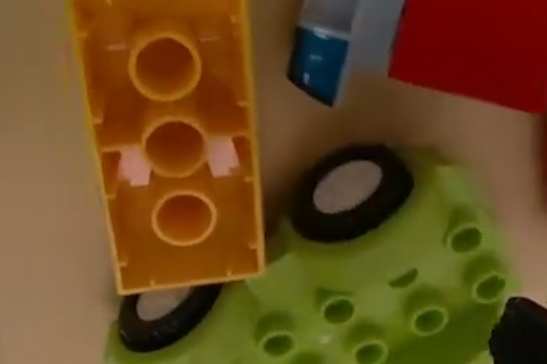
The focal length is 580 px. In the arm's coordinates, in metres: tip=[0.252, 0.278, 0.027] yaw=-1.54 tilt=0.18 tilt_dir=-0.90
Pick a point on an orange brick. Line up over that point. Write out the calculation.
Orange brick: at (171, 106)
Spot straight below the gripper: (206, 230)
Gap right in the picture ≈ -0.006 m
Gap up in the picture ≈ 0.027 m
Picture right, in the arm's axes = (cos(yaw), sin(yaw)) = (cos(-1.54), sin(-1.54)) = (0.031, -1.000)
Picture up, in the arm's axes = (-sin(yaw), cos(yaw)) = (1.000, 0.031)
Move = gap right × picture right + gap up × picture up = -0.006 × (0.031, -1.000) + 0.027 × (1.000, 0.031) = (0.027, 0.007) m
Goal = tip + move = (0.252, 0.278) + (0.027, 0.007) = (0.279, 0.285) m
Length of the move = √(0.027² + 0.007²) = 0.028 m
Lined up already (within 0.02 m)? 0.028 ≥ 0.02, so no
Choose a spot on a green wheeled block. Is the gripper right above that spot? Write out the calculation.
Green wheeled block: at (317, 343)
Spot straight below the gripper: (206, 230)
Gap right in the picture ≈ 0.027 m
Gap up in the picture ≈ -0.035 m
Picture right, in the arm's axes = (cos(yaw), sin(yaw)) = (cos(-1.54), sin(-1.54)) = (0.031, -1.000)
Picture up, in the arm's axes = (-sin(yaw), cos(yaw)) = (1.000, 0.031)
Move = gap right × picture right + gap up × picture up = 0.027 × (0.031, -1.000) + (-0.035) × (1.000, 0.031) = (-0.034, -0.028) m
Goal = tip + move = (0.252, 0.278) + (-0.034, -0.028) = (0.218, 0.250) m
Length of the move = √((-0.034)² + (-0.028)²) = 0.044 m
Lined up (within 0.02 m)? 0.044 ≥ 0.02, so no
